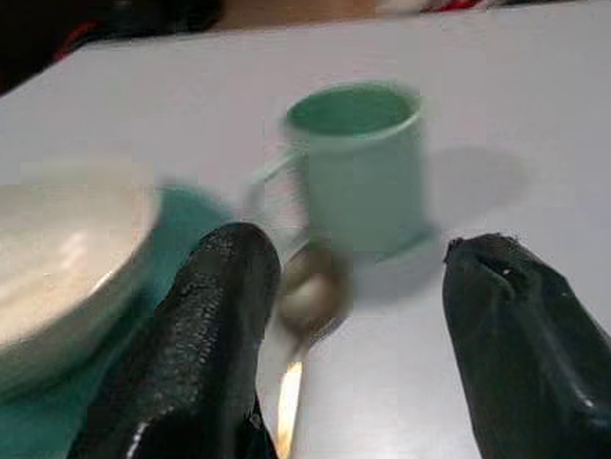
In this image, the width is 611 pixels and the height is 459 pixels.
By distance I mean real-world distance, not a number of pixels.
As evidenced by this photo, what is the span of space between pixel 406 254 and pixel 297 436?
124 mm

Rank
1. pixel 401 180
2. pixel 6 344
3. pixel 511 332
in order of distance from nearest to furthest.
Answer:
pixel 511 332, pixel 6 344, pixel 401 180

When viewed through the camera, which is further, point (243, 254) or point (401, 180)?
point (401, 180)

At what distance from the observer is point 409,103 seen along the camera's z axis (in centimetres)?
30.7

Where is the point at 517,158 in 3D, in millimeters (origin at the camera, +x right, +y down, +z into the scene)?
(142, -47, 375)

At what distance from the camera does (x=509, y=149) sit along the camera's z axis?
0.39 metres

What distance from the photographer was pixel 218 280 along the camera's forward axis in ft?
0.25

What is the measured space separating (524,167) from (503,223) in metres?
0.06

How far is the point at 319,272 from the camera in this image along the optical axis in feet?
0.99

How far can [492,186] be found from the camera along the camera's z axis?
14.04 inches

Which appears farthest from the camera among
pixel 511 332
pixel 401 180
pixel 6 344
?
pixel 401 180

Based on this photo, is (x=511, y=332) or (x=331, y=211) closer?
(x=511, y=332)

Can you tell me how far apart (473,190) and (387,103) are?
8.3cm

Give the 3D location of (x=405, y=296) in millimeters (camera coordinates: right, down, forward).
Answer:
(52, 34, 293)

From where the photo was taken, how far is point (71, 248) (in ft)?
1.01

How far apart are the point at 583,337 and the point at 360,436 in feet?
0.60

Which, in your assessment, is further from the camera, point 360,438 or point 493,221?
point 493,221

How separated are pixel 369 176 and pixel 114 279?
13.5cm

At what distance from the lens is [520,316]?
0.07 m

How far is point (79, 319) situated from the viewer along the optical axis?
21.9cm

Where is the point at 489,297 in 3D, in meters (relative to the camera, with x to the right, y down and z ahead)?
(0.027, 0.010, 0.081)

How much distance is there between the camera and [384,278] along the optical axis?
0.31 meters

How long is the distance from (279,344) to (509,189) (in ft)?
0.59
